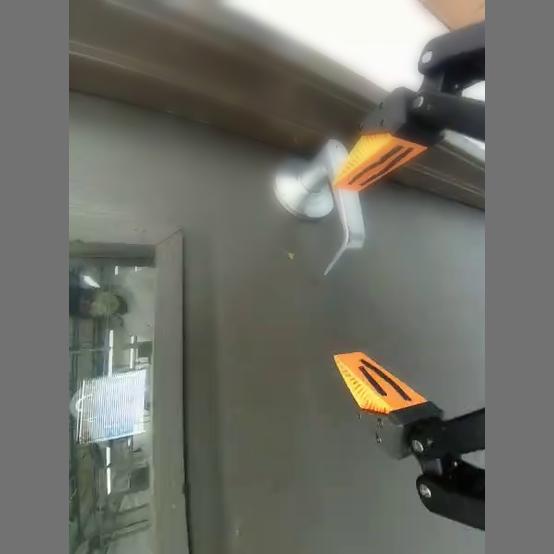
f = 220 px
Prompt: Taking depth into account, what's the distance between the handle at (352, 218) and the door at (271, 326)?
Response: roughly 0.131m

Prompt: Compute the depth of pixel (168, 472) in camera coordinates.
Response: roughly 0.150m

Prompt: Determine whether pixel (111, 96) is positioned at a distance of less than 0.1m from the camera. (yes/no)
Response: no

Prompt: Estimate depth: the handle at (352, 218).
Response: roughly 0.207m

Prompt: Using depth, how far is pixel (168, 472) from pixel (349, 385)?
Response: roughly 0.135m

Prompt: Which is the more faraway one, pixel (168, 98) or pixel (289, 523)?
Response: pixel (168, 98)

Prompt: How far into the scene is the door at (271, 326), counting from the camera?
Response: roughly 0.215m

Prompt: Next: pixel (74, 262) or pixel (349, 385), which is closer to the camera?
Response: pixel (349, 385)

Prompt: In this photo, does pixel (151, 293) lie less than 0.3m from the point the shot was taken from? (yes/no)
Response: yes

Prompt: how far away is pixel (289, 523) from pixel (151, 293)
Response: roughly 0.219m

